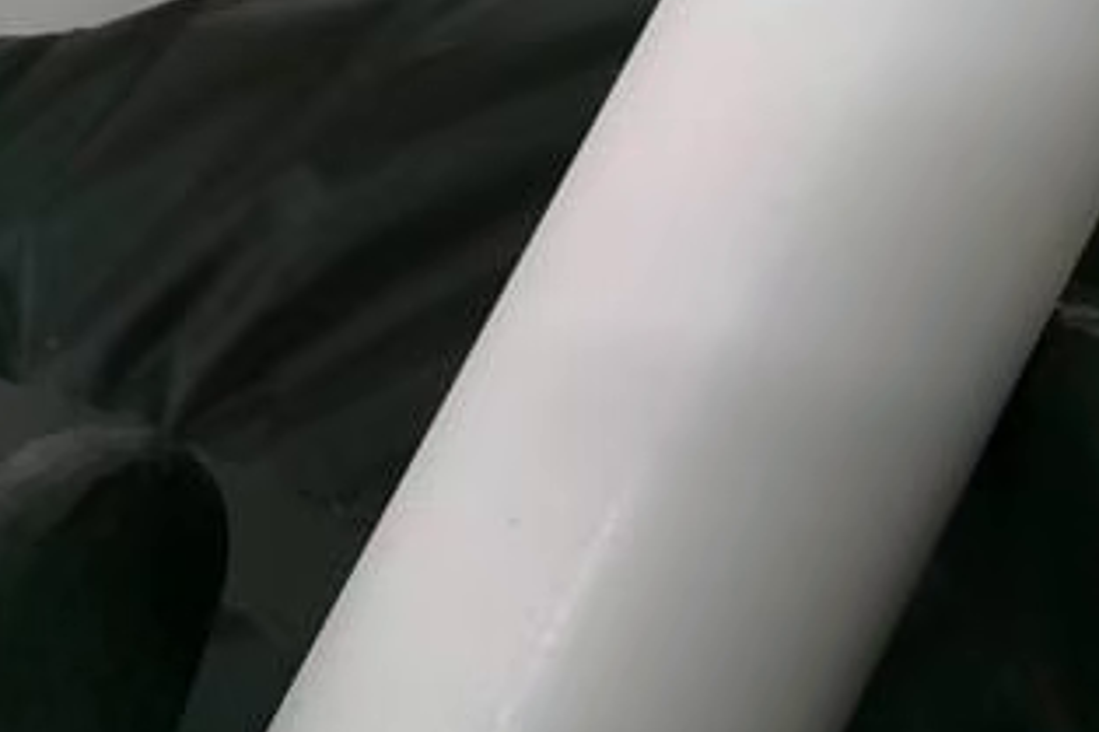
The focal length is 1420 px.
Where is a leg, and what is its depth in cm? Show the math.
Position in the image: (761, 285)
Endpoints: (557, 194), (997, 418)
Size in the image = √((997 − 557)² + (418 − 194)²) = 494 px
Real size ≈ 3.0 cm
Distance = focal length × real size ÷ size in the image = 1420 × 3.0 ÷ 494 = 8.6 cm
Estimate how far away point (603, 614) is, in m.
0.076
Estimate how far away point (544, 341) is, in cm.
8.5
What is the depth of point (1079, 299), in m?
0.089
